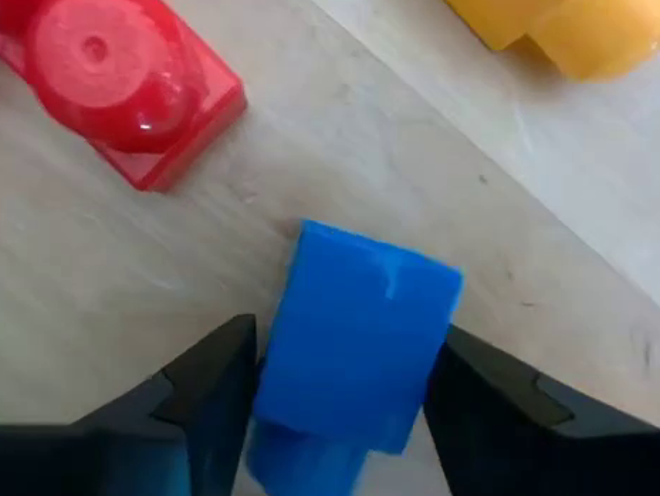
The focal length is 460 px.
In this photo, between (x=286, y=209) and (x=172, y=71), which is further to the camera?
(x=286, y=209)

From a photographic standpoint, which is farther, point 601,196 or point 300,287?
point 601,196

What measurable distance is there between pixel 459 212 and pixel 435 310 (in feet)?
0.13

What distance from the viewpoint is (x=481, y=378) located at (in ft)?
0.24

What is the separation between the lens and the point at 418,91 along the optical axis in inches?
4.42

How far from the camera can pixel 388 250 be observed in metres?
0.08

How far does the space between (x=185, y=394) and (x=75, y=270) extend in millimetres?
62

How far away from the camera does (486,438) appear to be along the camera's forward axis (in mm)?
74

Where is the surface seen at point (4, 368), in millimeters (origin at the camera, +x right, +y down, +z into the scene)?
(-82, 31, 108)

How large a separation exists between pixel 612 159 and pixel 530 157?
21 millimetres

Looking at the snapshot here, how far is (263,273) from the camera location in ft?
0.37

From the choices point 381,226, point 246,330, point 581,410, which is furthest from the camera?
point 381,226

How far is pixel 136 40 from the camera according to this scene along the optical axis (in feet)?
0.23

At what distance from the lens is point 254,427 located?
0.09 metres

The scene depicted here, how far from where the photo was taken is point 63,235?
107 mm

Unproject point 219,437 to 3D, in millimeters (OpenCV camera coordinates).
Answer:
(-18, 31, 73)

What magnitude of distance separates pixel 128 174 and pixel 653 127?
12.4 centimetres
